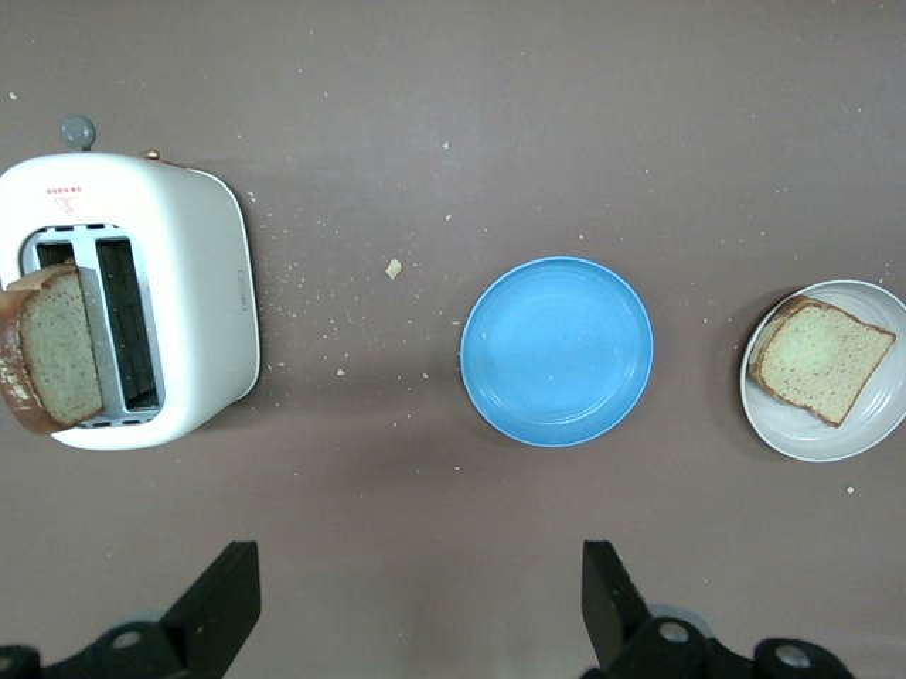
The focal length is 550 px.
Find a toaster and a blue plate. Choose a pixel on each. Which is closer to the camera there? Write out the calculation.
Toaster: pixel (152, 229), depth: about 39.3 cm
Blue plate: pixel (558, 343), depth: about 58.0 cm
Depths: 39.3 < 58.0
Closer to the camera: toaster
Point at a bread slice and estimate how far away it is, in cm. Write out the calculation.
Pixel: (816, 354)
Edges: (792, 404), (841, 308)
Span in pixels = sqrt((841 - 792)^2 + (404 - 308)^2) = 108 px
Physical span: about 10.9 cm
Depth = focal length * physical span / span in pixels = 550 * 10.9 / 108 = 55.5 cm
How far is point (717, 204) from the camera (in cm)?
56.5
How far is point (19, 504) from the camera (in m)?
0.59
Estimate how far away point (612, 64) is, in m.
0.54
